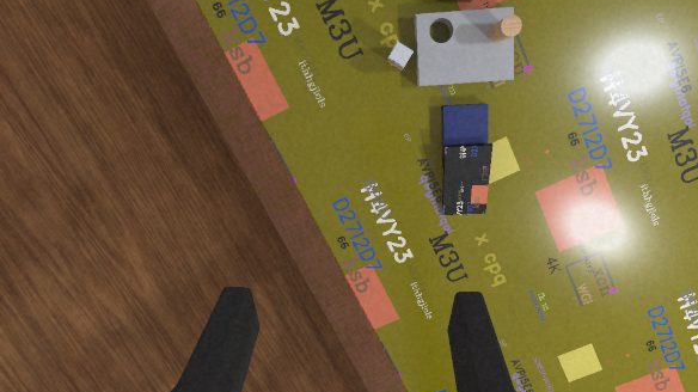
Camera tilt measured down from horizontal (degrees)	74
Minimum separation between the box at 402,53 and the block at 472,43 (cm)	0.5
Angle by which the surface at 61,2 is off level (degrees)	90
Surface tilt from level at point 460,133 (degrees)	0
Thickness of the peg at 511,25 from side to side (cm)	1.8
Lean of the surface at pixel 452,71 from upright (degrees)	90
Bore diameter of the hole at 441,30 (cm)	2.3
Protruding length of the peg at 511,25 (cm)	4.6
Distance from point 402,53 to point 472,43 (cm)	7.7
